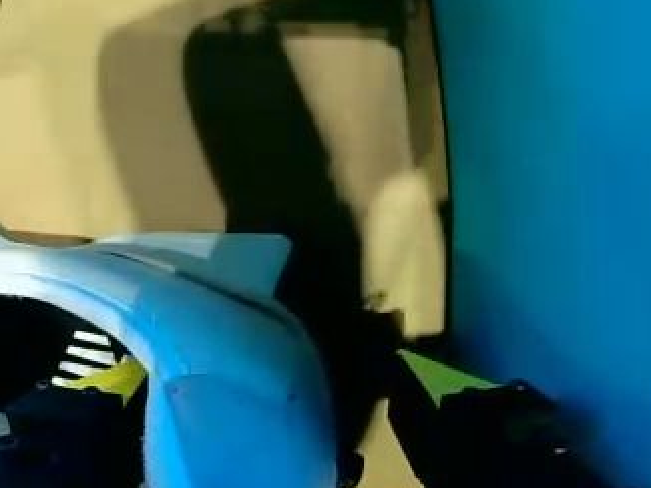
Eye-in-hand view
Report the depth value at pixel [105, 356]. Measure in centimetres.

About 12.3 cm

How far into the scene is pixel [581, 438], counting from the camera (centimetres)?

About 8.1 cm

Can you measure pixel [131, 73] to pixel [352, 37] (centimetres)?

About 9.4 cm

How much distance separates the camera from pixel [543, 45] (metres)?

About 0.091 m

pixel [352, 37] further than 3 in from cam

Yes

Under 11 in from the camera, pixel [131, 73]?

Yes

